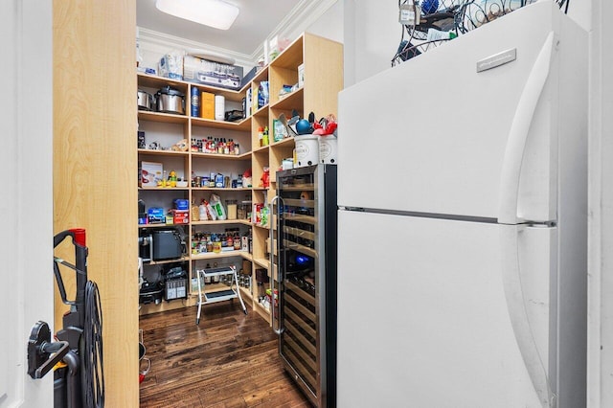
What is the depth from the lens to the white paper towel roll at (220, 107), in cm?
353.5
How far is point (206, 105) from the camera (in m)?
3.477
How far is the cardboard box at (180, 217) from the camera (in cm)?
328.5
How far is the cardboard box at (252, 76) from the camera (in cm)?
329.7
